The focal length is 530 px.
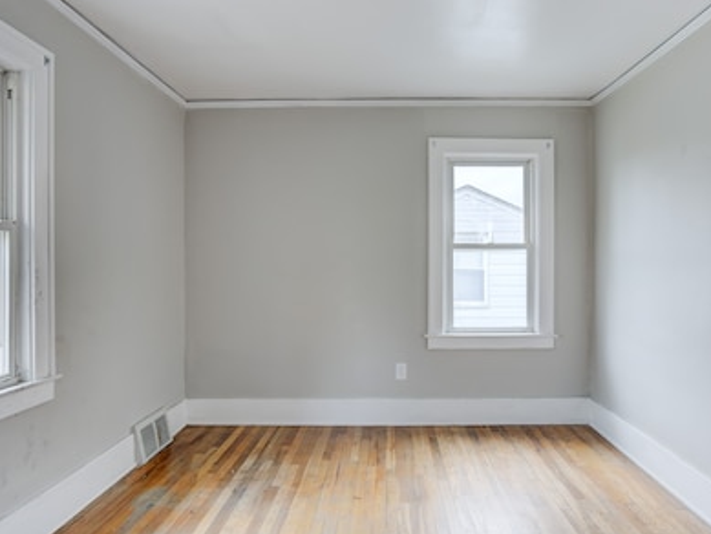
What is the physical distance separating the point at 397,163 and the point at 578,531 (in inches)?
103

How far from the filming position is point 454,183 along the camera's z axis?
3.95m

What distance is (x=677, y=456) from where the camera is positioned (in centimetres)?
272

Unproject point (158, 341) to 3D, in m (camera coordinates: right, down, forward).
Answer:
(-1.30, 0.49, 3.62)

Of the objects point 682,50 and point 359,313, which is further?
point 359,313

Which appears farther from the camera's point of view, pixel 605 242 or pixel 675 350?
pixel 605 242

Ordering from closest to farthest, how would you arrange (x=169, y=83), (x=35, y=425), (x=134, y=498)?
(x=35, y=425)
(x=134, y=498)
(x=169, y=83)

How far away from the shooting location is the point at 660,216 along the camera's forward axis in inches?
113

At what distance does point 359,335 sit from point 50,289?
2.07m

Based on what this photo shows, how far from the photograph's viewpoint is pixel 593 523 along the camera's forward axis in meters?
2.44

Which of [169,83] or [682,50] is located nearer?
[682,50]

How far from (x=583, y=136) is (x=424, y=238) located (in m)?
1.42

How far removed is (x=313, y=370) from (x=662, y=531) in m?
2.42

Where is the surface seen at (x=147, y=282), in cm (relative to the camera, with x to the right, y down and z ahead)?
(-131, 10, 346)

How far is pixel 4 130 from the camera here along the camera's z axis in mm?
2319

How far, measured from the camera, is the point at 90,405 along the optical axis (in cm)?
283

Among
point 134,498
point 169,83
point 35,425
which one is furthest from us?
point 169,83

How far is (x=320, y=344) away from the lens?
13.0ft

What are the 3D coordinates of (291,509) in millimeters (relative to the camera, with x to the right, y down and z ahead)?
(-308, 1207, 2683)

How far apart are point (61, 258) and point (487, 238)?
2.74 metres

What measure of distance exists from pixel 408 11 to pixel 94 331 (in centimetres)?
227

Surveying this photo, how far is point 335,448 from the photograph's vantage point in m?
3.49

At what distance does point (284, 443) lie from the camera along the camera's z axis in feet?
11.9
